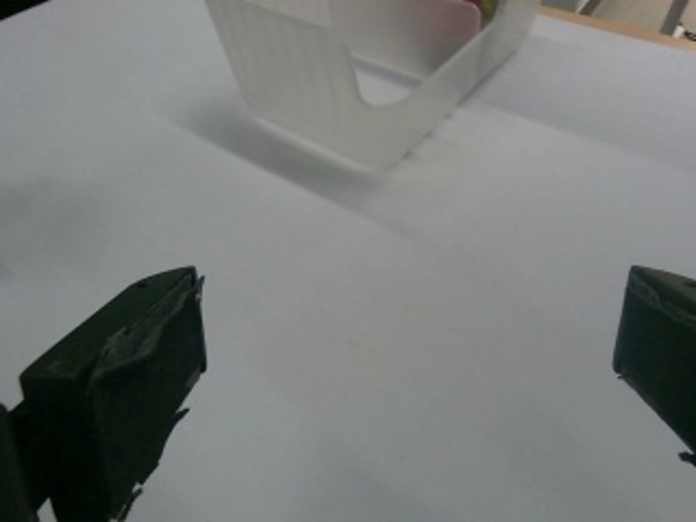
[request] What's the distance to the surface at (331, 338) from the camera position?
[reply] I'd estimate 23.1 centimetres.
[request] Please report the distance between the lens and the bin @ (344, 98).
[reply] I'd say 25.5 centimetres.
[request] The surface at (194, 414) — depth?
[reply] Looks like 21.5 centimetres.
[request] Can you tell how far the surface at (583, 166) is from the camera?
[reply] Roughly 28.8 centimetres from the viewpoint.
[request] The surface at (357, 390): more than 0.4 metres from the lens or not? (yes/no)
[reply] no
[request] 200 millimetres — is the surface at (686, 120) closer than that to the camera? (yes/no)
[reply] no
